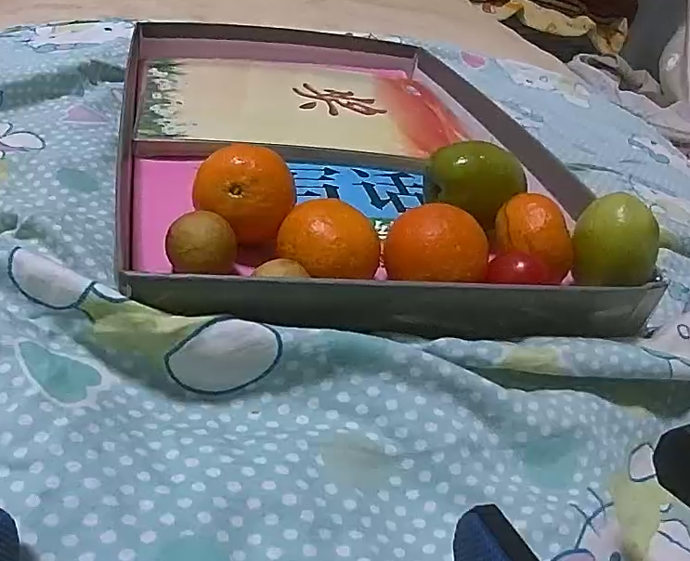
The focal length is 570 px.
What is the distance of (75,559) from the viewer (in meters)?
0.106

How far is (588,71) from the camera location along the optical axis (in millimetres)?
1478

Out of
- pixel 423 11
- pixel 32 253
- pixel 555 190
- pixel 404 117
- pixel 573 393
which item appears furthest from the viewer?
pixel 423 11

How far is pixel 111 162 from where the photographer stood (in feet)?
0.863

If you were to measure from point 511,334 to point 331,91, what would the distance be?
22.2cm

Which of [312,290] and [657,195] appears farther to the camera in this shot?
[657,195]

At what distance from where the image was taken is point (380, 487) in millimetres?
156

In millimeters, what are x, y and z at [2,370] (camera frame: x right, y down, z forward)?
(-93, 23, 135)

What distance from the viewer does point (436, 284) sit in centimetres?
18.2

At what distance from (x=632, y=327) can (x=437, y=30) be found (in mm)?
571

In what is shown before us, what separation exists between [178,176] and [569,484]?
0.211 meters

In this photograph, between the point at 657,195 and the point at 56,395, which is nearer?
the point at 56,395

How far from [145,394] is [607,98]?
63.7 cm

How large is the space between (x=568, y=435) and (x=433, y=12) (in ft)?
2.524

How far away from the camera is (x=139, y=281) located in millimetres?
155

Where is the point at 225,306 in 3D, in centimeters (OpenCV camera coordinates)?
(-3.5, 0.8, 16.6)

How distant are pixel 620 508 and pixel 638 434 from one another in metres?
0.037

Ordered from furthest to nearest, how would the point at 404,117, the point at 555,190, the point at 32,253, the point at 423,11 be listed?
the point at 423,11 → the point at 404,117 → the point at 555,190 → the point at 32,253

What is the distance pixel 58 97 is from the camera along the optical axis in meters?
0.301

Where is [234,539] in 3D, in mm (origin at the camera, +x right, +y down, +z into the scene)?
(-26, 64, 129)

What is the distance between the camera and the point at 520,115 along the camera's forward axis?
1.511 ft

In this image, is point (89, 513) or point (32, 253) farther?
point (32, 253)

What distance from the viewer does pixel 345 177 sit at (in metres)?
0.290
